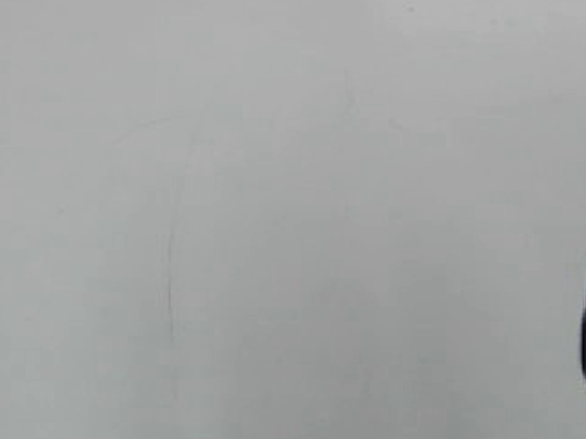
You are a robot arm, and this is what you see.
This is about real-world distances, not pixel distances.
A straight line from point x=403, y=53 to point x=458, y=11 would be 0.049 m long.
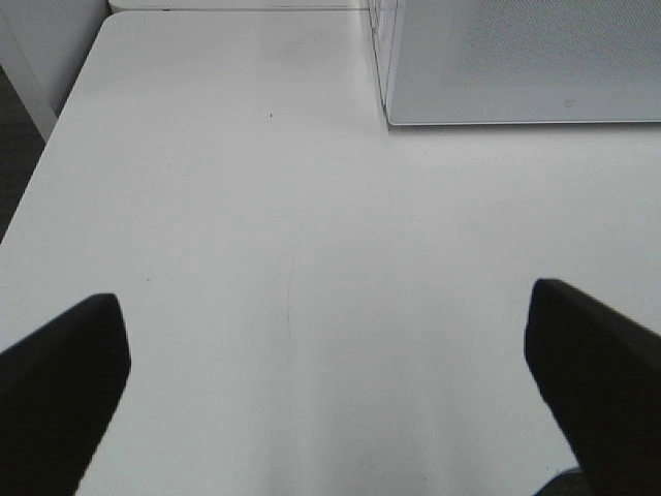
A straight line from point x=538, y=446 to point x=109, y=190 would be 0.409 m long.
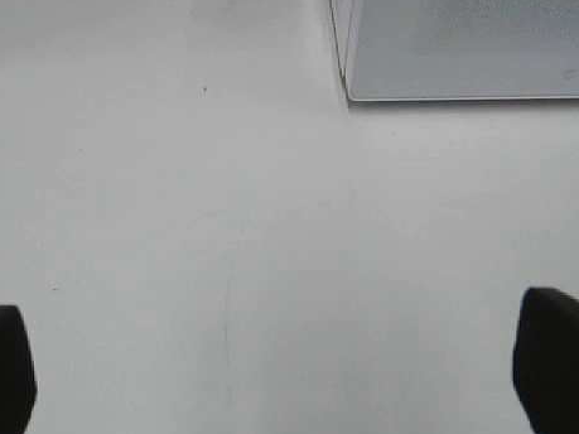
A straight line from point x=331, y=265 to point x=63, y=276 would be 0.184 m long.
